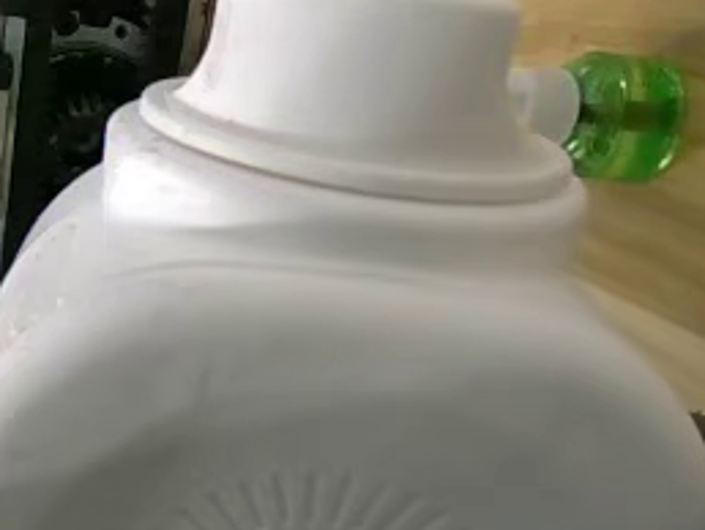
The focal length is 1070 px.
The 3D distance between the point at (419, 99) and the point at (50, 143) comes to 132 millimetres.
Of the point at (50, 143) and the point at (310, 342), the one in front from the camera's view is the point at (310, 342).
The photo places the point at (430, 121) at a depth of 74 millimetres.
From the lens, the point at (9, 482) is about 68 millimetres away.
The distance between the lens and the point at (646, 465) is 75 millimetres.
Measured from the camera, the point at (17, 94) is 182 millimetres away.
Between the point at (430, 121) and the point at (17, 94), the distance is 127 millimetres.
